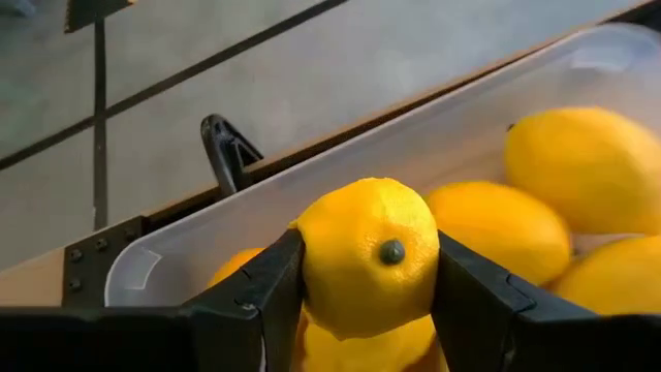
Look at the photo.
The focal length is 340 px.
i need the depth for the lemon at (369, 254)
Options: 13 cm | 9 cm
Answer: 9 cm
Does the spot at (113, 49) fall at a range of less than 300 cm from the camera?
Options: Yes | No
Answer: Yes
Is the camera closer to the spot at (537, 194) than to the spot at (143, 203)?
Options: No | Yes
Answer: Yes
Farther one, the spot at (537, 74) or the spot at (128, 231)?
Options: the spot at (537, 74) | the spot at (128, 231)
Answer: the spot at (128, 231)
Of the spot at (203, 18) and the spot at (419, 212), which sits deeper in the scene?
Options: the spot at (203, 18) | the spot at (419, 212)
Answer: the spot at (203, 18)
Let me check the distance from the spot at (113, 49) to the lemon at (369, 254).
Options: 235 cm | 66 cm | 125 cm
Answer: 235 cm
